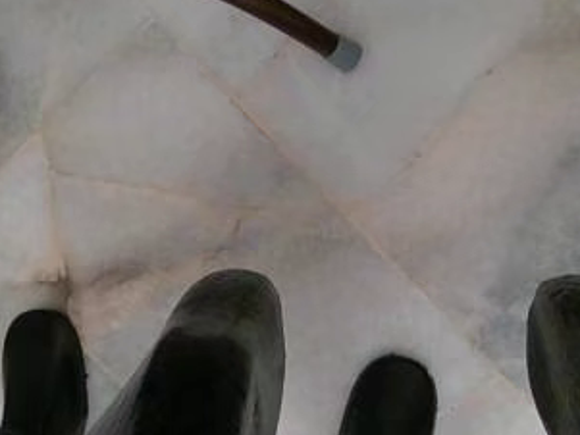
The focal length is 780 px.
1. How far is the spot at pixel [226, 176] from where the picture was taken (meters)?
0.685 meters or so.
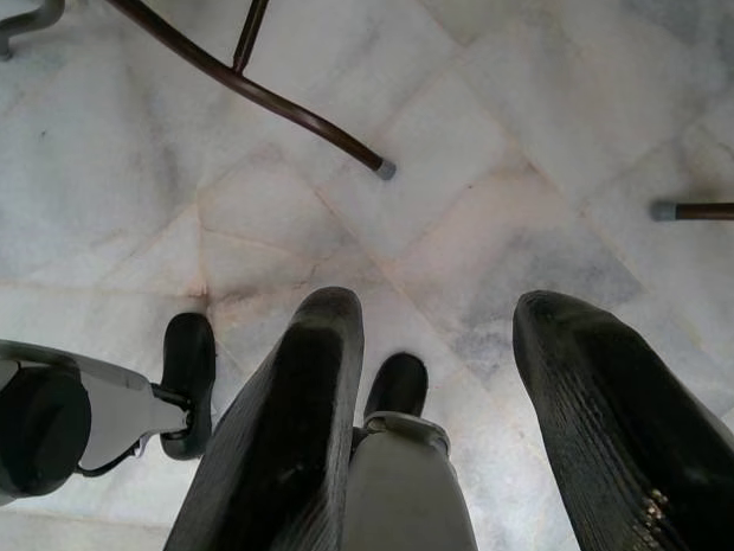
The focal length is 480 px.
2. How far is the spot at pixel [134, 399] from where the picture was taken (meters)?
0.470 meters or so.
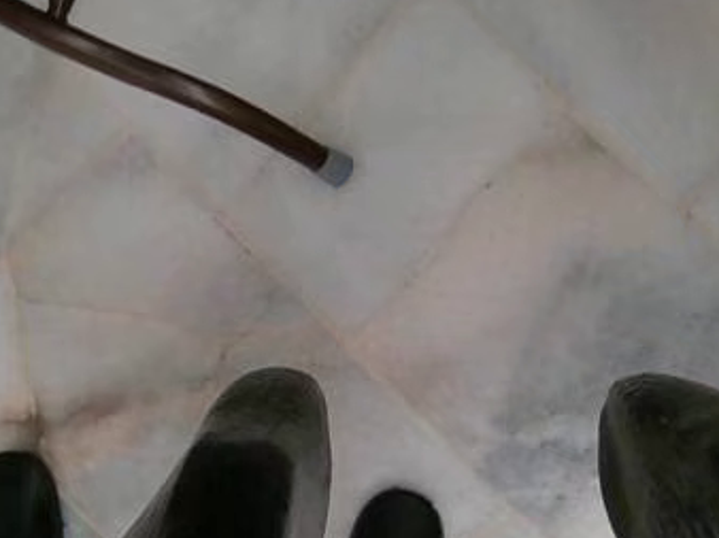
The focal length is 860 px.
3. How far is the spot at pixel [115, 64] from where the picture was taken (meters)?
0.591 meters or so.
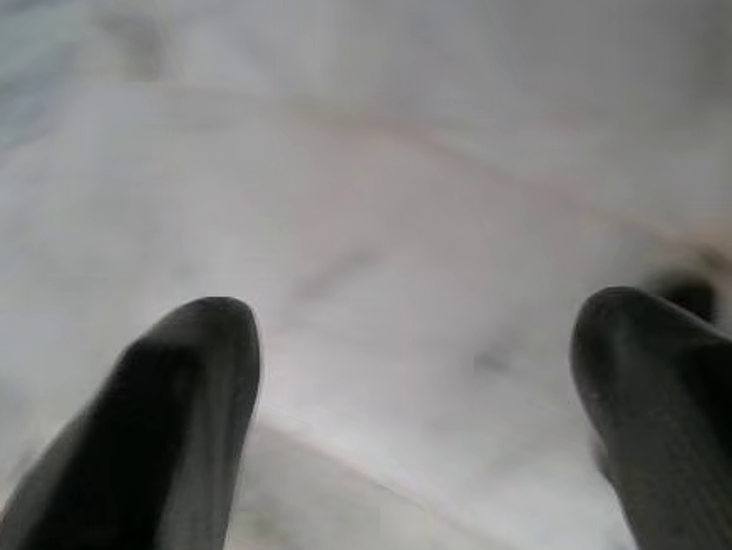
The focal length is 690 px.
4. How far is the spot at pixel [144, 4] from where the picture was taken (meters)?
0.865 meters or so.
